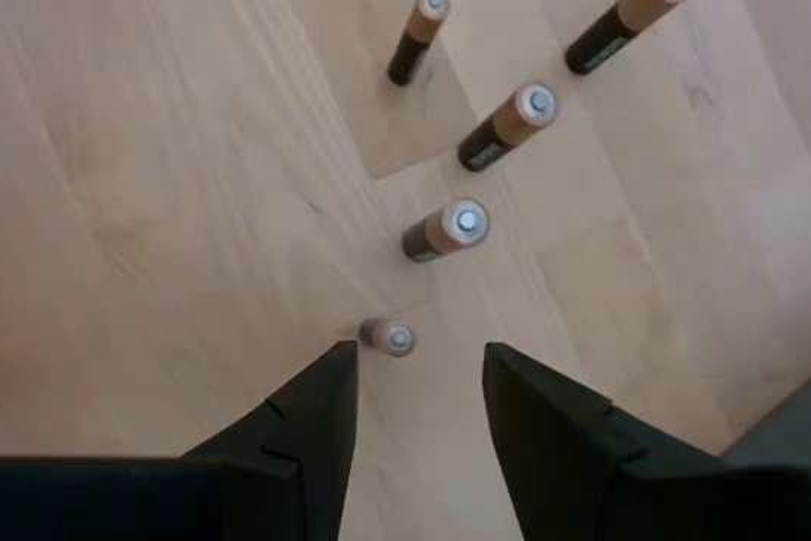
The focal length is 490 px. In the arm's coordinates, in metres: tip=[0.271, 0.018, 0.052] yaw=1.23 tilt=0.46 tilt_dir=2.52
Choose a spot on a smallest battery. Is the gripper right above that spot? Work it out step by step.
Smallest battery: pixel (388, 337)
Where the gripper would land: (410, 352)
Offset right in the image ≈ -0.005 m
Offset up in the image ≈ 0.003 m
Image right, in the arm's axes = (cos(yaw), sin(yaw)) = (cos(1.23), sin(1.23)) = (0.334, 0.942)
Image up, in the arm's axes = (-sin(yaw), cos(yaw)) = (-0.942, 0.334)
Move = offset right × image right + offset up × image up = -0.005 × (0.334, 0.942) + 0.003 × (-0.942, 0.334) = (-0.004, -0.004) m
Goal = tip + move = (0.271, 0.018) + (-0.004, -0.004) = (0.267, 0.014) m
Length of the move = √((-0.004)² + (-0.004)²) = 0.006 m
Lined up (within 0.02 m)? 0.006 < 0.02, so yes
